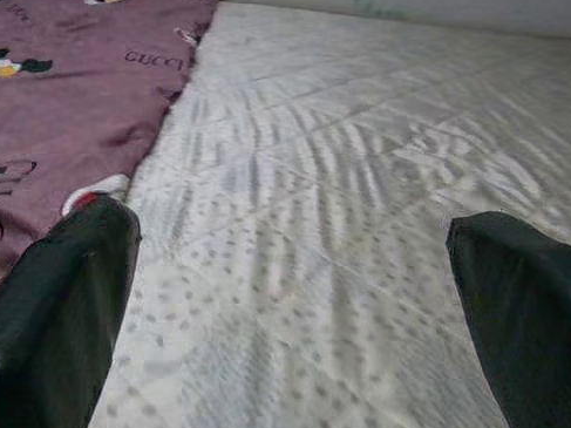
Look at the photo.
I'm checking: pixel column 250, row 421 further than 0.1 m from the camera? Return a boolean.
True
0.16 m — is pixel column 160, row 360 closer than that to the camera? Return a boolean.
False
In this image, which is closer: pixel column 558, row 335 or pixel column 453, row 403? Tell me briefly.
Pixel column 558, row 335 is closest.
